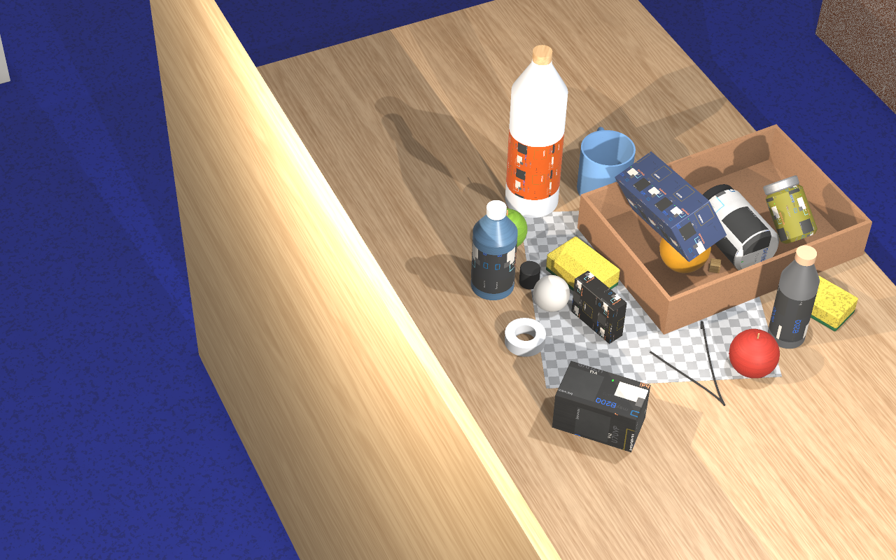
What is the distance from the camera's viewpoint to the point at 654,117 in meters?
2.91

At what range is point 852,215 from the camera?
2663 millimetres

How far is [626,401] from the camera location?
2371mm

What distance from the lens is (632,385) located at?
7.848 ft

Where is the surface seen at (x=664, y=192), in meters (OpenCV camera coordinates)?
(0.332, -0.134, 2.562)

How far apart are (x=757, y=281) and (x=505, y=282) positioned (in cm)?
39.2

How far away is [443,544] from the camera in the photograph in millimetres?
2148

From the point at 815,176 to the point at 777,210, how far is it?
0.17 metres

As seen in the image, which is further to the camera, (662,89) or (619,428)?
(662,89)

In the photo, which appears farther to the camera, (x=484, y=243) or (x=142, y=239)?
(x=142, y=239)

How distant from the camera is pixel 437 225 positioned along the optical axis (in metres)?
2.72

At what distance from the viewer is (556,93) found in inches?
100.96

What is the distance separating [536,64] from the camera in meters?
2.54

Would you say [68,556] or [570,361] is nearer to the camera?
[570,361]

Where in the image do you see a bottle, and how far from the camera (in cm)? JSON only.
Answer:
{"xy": [493, 253], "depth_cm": 252.9}

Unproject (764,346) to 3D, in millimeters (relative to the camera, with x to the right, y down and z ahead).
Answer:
(466, 97, 2459)

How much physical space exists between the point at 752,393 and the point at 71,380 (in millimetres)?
1529

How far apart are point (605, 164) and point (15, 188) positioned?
1593 millimetres
